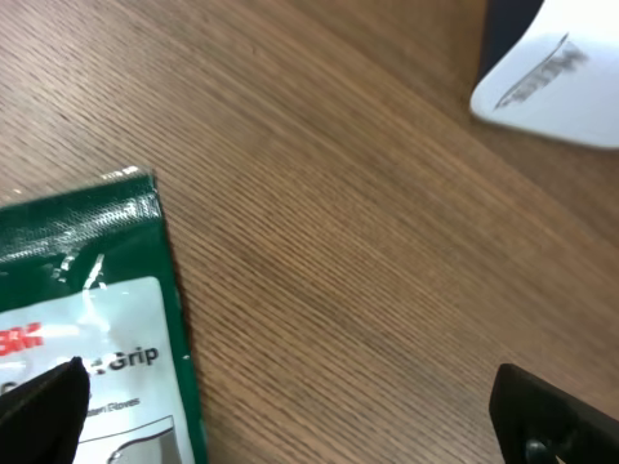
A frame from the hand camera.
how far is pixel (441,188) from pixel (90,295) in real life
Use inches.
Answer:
Best guess: 5.7 inches.
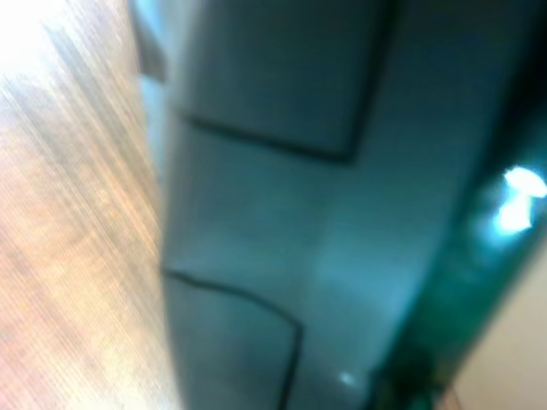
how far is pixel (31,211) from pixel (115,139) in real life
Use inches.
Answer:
Best guess: 3.0 inches.
